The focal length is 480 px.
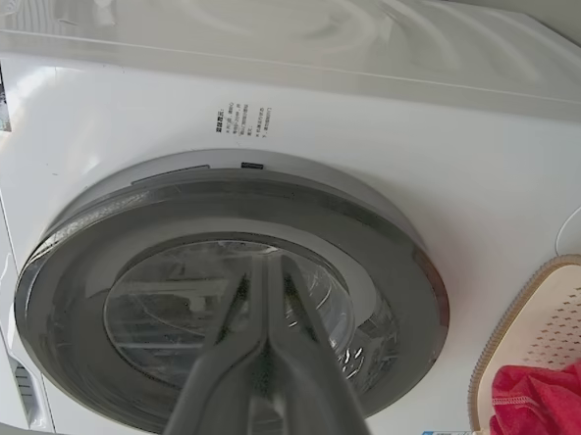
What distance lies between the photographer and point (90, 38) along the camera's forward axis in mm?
396

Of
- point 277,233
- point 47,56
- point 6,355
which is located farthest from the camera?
point 6,355

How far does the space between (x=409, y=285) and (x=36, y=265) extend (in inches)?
13.59

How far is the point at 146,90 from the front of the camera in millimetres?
385

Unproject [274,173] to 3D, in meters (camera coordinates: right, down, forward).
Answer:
(-0.014, -0.036, 0.393)

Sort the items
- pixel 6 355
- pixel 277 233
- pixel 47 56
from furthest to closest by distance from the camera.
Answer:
pixel 6 355 → pixel 277 233 → pixel 47 56

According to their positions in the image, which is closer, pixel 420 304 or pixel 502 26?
pixel 420 304

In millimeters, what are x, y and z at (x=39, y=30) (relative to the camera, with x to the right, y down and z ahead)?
(-219, -163, 394)

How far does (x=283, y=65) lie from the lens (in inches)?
16.35

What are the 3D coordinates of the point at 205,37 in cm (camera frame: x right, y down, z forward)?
(-7.9, -16.7, 43.5)

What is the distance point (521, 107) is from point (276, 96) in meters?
0.208

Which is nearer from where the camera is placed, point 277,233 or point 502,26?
point 277,233

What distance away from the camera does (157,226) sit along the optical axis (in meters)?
0.424

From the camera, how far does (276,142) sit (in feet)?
1.385

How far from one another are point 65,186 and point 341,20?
0.357 meters

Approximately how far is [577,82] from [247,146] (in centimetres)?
33.7

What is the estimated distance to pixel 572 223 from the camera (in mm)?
482

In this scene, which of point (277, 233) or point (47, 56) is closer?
point (47, 56)

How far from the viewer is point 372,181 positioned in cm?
45.1

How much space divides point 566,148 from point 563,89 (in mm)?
69

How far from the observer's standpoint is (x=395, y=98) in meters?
0.401

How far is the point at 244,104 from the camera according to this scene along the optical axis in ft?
1.305

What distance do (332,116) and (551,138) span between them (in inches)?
7.44
